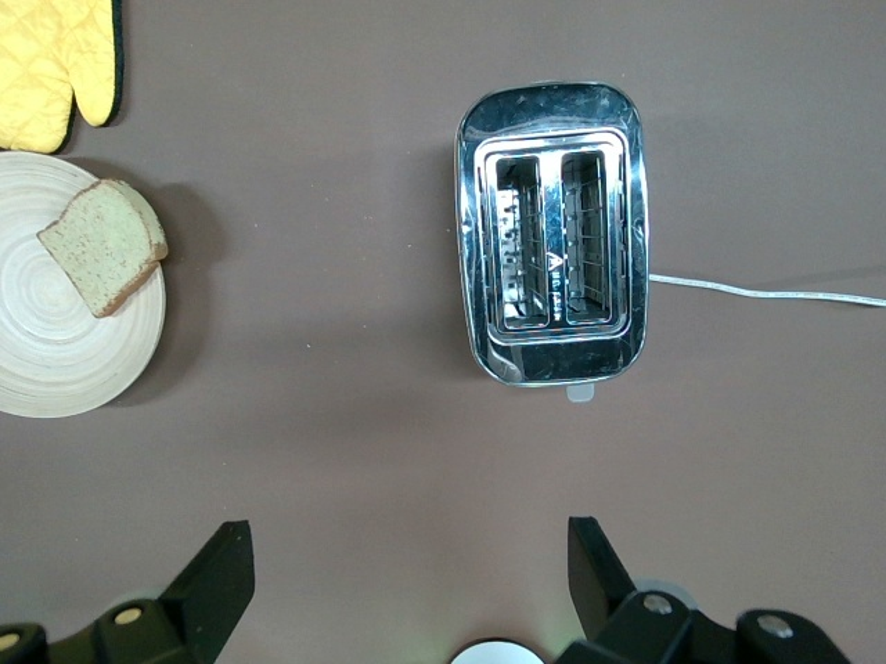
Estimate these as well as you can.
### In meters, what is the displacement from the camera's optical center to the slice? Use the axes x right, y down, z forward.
(-0.392, -0.107, 0.611)

